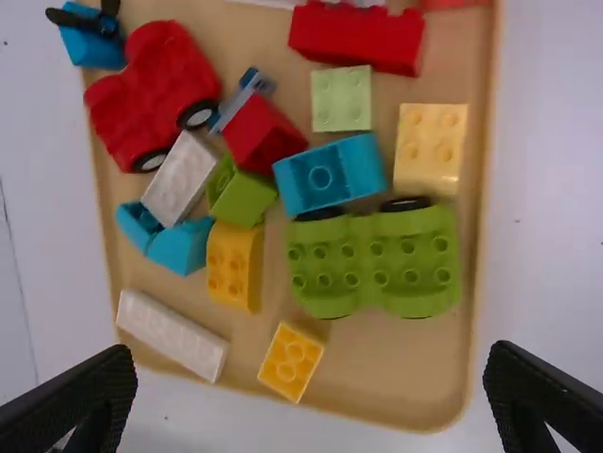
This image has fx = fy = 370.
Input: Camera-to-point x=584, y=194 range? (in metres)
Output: It's about 0.182 m away.
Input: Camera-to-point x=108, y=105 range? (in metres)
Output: It's about 0.236 m away.
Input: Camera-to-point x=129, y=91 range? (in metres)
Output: It's about 0.232 m away.
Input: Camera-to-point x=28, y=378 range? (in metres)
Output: It's about 0.385 m away.
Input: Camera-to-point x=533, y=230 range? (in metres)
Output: It's about 0.193 m away.
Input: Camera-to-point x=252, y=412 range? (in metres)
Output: It's about 0.285 m away.
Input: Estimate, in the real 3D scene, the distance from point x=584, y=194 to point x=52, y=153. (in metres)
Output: 0.378 m
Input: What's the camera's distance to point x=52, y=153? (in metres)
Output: 0.306 m.
